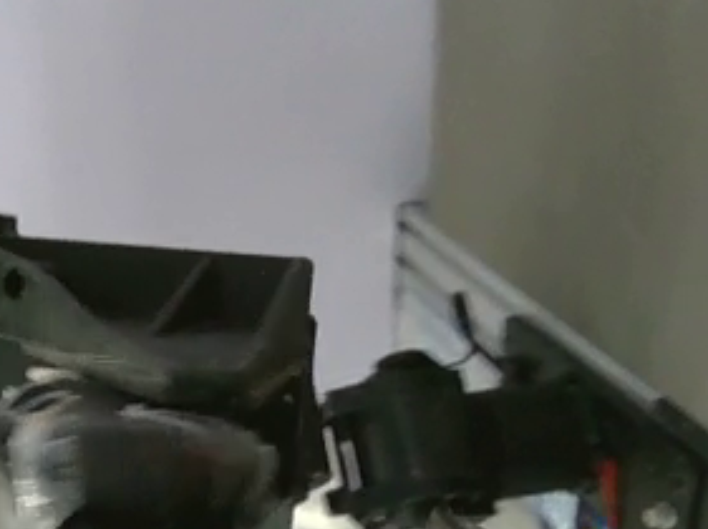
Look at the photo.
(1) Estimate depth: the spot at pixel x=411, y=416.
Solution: 50.7cm.
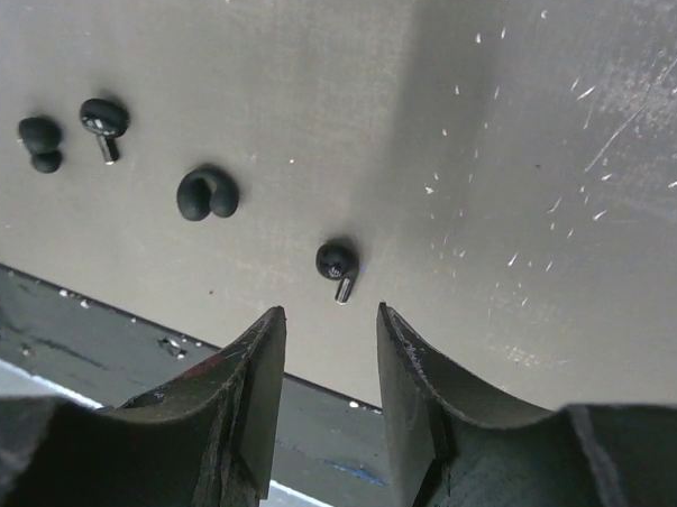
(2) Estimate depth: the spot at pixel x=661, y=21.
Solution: 11.3cm.
